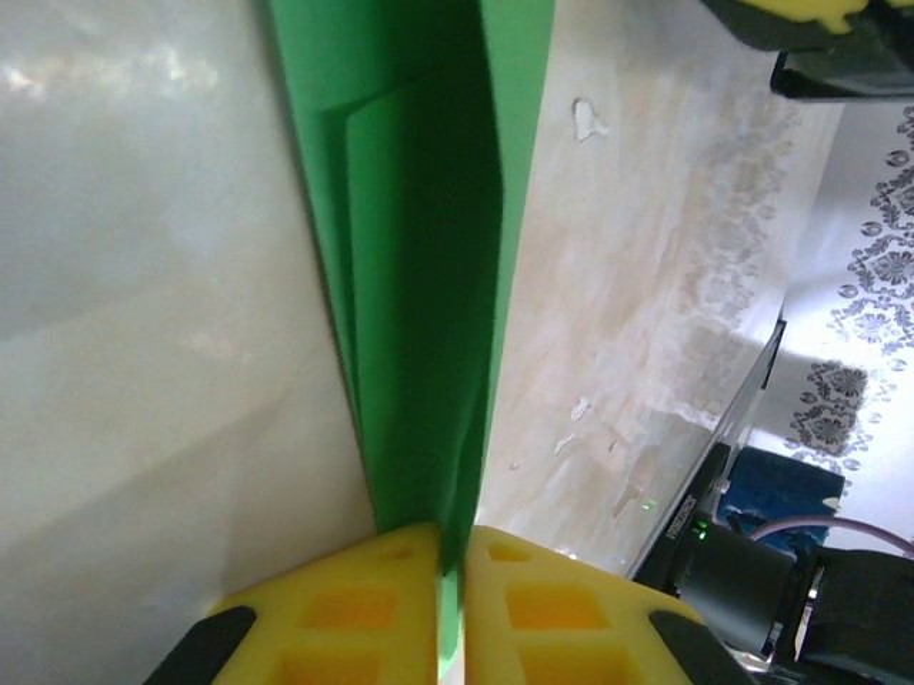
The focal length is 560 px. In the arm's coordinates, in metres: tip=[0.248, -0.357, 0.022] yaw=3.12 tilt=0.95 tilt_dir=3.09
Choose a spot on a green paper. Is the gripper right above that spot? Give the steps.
Green paper: pixel (414, 93)
Where the gripper would land: (417, 532)
Error right in the picture ≈ -0.003 m
Error up in the picture ≈ 0.070 m
Picture right, in the arm's axes = (cos(yaw), sin(yaw)) = (cos(3.12), sin(3.12)) = (-1.000, 0.022)
Picture up, in the arm's axes = (-sin(yaw), cos(yaw)) = (-0.022, -1.000)
Move = error right * picture right + error up * picture up = -0.003 * (-1.000, 0.022) + 0.070 * (-0.022, -1.000) = (0.001, -0.070) m
Goal = tip + move = (0.248, -0.357) + (0.001, -0.070) = (0.249, -0.427) m
Distance to move = sqrt(0.001^2 + (-0.070)^2) = 0.070 m
Lined up (within 0.02 m)? 0.070 >= 0.02, so no
